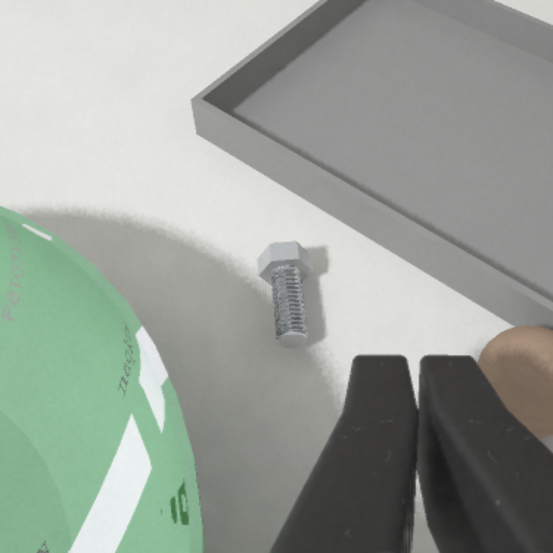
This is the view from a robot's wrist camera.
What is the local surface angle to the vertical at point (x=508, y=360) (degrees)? 53 degrees
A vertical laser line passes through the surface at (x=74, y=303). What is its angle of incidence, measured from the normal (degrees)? 65 degrees
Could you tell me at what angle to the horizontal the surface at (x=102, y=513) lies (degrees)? 34 degrees
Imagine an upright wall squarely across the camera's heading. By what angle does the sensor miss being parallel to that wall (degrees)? 57 degrees
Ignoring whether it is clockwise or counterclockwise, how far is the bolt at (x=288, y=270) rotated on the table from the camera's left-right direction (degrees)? 86 degrees
